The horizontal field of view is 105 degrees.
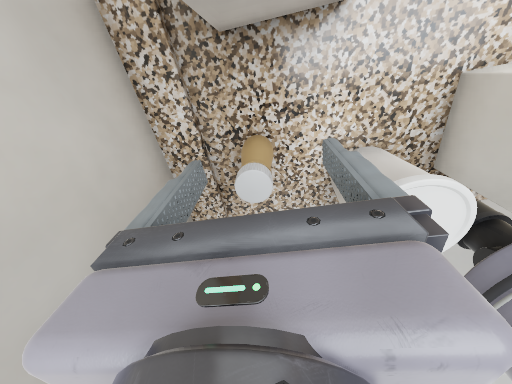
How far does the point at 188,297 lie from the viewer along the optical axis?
0.168ft

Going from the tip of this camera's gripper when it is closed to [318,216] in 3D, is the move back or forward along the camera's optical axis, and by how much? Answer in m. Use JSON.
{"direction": "back", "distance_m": 0.114}

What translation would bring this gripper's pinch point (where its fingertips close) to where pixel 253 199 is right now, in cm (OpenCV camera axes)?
(-0.7, 3.5, -0.4)

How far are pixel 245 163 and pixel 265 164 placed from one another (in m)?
0.022

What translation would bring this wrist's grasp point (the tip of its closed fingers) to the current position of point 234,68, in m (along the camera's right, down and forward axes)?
(-0.028, -0.105, 0.029)

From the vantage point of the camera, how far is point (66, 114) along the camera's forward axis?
0.143 metres

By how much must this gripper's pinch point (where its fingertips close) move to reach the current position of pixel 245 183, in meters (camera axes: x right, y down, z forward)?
(-0.014, 0.020, -0.012)

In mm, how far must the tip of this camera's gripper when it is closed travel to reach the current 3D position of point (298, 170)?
103

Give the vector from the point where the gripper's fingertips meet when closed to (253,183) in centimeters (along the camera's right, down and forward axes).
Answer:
(-0.7, 2.1, -1.2)

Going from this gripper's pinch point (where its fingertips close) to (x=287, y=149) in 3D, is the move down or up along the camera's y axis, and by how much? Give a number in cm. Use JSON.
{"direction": "up", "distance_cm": 2.7}

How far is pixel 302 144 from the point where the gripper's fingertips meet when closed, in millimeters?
94

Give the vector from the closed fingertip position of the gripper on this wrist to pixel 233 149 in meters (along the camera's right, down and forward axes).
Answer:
(-0.034, -0.028, 0.077)

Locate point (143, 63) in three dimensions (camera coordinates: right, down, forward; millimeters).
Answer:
(-117, -134, 206)

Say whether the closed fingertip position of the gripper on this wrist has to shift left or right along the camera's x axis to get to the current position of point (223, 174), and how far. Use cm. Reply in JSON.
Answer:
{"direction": "left", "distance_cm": 5.1}

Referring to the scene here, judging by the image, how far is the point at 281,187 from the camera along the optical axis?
0.287 meters

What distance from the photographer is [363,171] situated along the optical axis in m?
0.110

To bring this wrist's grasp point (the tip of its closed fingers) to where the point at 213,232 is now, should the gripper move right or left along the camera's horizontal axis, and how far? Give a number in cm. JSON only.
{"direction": "left", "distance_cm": 2.1}

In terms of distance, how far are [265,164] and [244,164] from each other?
0.89 inches

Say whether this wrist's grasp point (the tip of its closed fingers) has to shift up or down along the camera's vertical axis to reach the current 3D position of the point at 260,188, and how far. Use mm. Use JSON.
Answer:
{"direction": "down", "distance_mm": 25}

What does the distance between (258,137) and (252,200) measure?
0.092 meters
